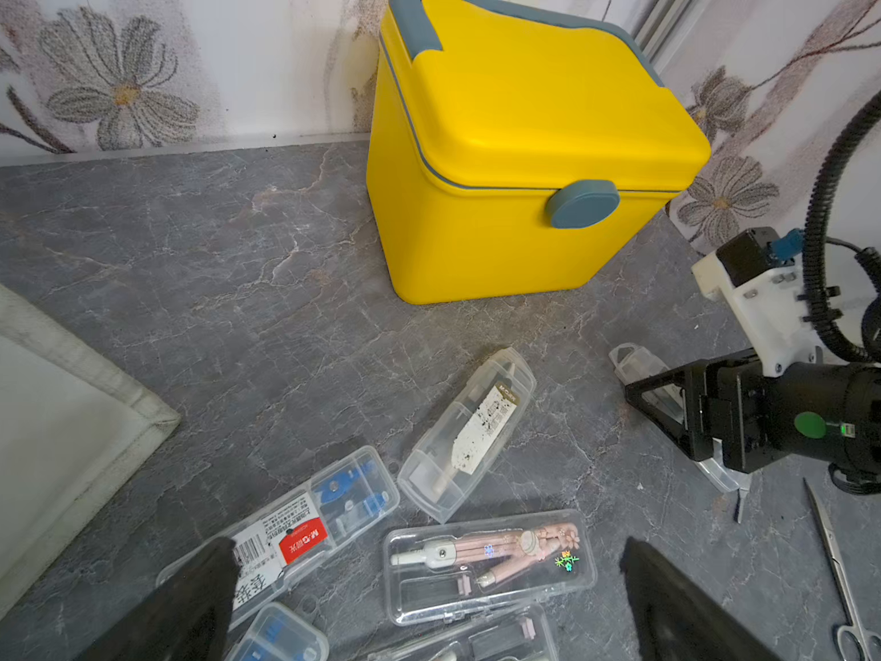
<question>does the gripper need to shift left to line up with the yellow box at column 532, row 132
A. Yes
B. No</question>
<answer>B</answer>
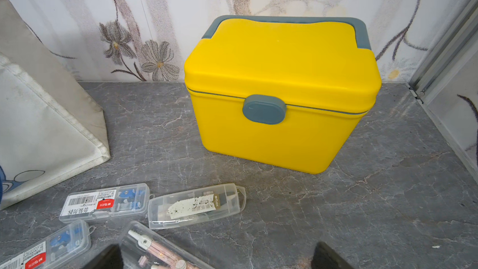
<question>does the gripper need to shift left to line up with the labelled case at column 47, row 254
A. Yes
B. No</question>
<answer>A</answer>
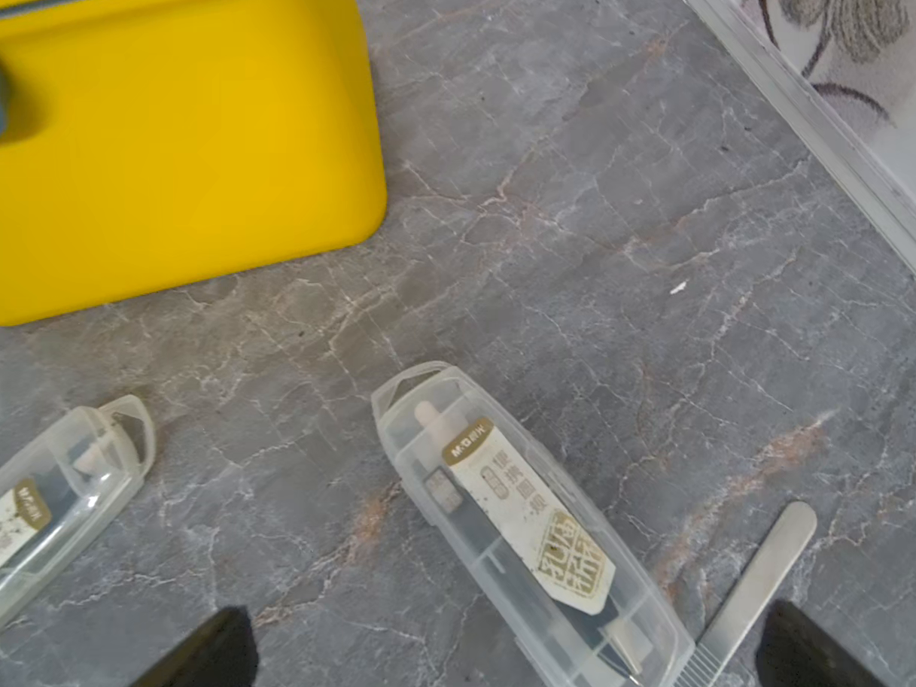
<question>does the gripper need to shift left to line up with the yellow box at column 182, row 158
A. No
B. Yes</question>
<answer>B</answer>
